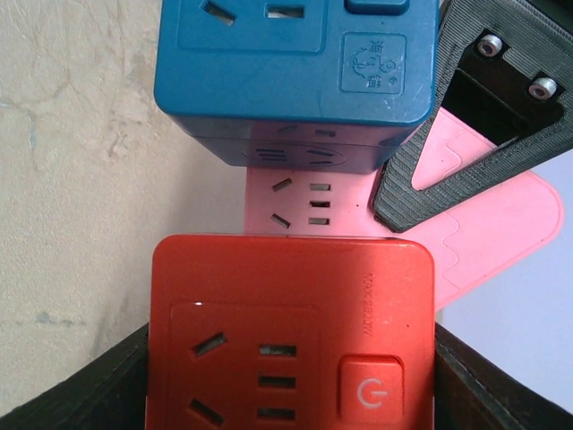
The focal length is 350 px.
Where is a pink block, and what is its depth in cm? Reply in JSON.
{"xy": [484, 235], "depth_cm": 12.6}
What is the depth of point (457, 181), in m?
0.120
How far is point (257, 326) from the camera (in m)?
0.069
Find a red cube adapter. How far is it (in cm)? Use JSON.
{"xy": [293, 333], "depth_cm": 6.9}
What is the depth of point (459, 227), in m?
0.127
